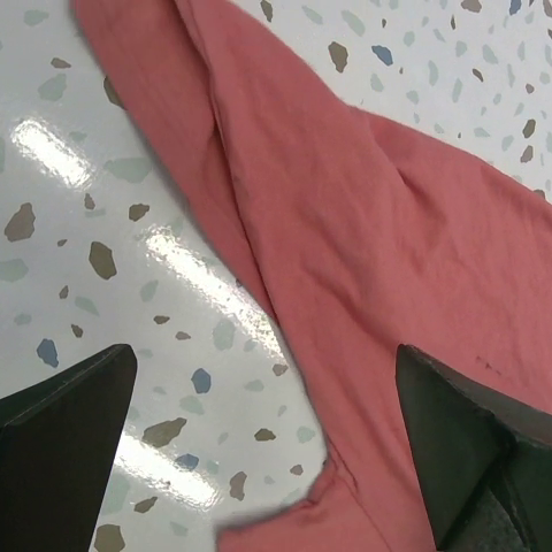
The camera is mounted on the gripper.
**From the tips of the fingers, how far forward along the approach axis is the red cloth seen at <370, 235>, in inches?**
5.6 inches.

**Relative to the hand, does the red cloth seen at <370, 235> fall on the left or right?**
Right.

